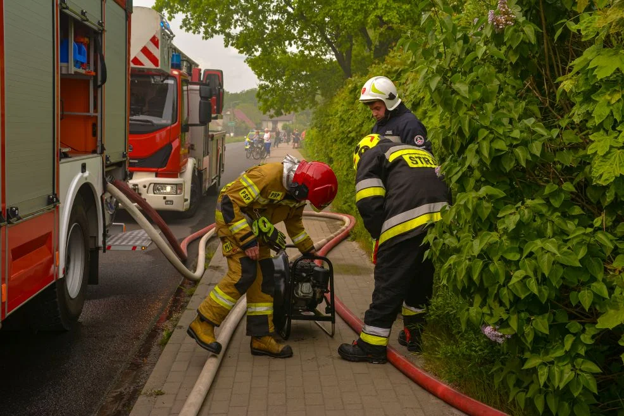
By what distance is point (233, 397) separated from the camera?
14.5 feet

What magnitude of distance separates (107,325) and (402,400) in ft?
9.88

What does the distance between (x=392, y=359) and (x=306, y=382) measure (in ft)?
2.31

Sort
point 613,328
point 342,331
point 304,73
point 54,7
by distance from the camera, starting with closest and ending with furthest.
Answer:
point 613,328 < point 54,7 < point 342,331 < point 304,73

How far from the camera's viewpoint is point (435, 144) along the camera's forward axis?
5.20 m

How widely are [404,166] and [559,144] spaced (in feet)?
4.96

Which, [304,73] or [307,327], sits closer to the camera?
[307,327]

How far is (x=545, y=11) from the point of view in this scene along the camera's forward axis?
3.69 metres

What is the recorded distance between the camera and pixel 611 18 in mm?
2953

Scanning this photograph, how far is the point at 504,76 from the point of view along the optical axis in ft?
12.3

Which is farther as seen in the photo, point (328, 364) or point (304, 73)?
point (304, 73)

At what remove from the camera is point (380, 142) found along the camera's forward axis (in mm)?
5254

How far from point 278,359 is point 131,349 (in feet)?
4.17

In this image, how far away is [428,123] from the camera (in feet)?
22.1

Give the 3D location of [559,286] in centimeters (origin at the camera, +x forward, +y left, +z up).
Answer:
(320, -113, -36)

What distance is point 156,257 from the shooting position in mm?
9352

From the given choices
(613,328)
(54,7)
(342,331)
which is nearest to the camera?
(613,328)

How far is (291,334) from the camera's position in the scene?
227 inches

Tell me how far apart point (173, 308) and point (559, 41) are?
177 inches

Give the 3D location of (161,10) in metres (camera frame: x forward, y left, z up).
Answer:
(31.09, 6.68, 8.78)

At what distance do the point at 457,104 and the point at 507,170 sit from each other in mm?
431

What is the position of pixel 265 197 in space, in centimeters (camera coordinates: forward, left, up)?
(499, 33, 8)

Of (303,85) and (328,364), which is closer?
(328,364)
